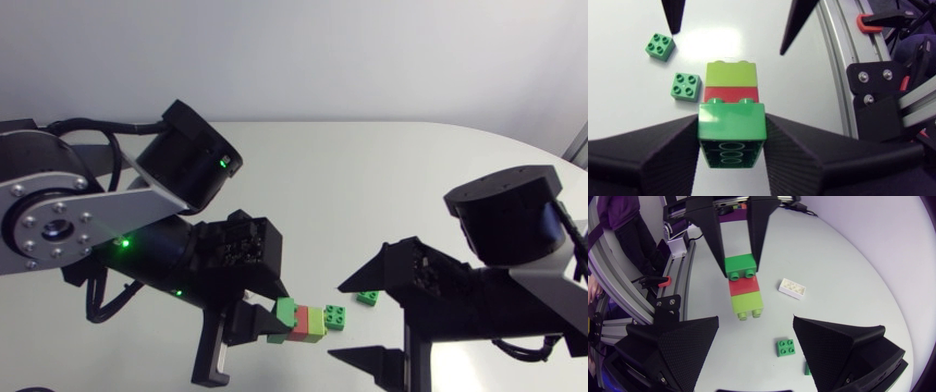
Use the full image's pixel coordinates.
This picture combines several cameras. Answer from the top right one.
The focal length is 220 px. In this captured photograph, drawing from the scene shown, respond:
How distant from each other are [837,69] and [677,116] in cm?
21.8

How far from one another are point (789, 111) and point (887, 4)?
1458 mm

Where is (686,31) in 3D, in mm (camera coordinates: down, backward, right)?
(-98, -306, -113)

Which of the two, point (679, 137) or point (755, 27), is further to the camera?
point (755, 27)

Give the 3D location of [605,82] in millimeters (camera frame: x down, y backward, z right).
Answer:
(-14, -272, -233)

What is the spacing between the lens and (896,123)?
0.183m

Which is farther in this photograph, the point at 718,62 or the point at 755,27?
the point at 755,27

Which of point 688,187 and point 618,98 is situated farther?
point 618,98

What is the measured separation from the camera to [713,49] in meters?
0.299

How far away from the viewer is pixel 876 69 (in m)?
0.252

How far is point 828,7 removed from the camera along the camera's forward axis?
0.942ft

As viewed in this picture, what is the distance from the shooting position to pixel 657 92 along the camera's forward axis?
0.900 ft

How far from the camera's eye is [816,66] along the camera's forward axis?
0.301 m

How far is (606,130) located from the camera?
25.1 centimetres

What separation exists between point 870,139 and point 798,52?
0.158 metres

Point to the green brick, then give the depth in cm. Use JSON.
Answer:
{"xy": [732, 133], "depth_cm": 10.5}

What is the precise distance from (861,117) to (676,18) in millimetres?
210

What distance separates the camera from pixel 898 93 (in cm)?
19.3
